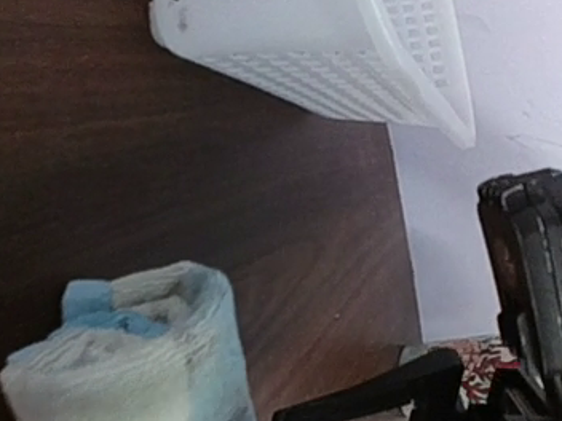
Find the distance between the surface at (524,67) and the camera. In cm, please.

About 55.8 cm

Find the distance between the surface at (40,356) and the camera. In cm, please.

About 12.6 cm

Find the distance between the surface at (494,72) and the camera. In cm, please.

About 57.1 cm

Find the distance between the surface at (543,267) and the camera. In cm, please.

About 12.3 cm

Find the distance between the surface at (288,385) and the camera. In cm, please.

About 29.3 cm

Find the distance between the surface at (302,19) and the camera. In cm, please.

About 18.5 cm

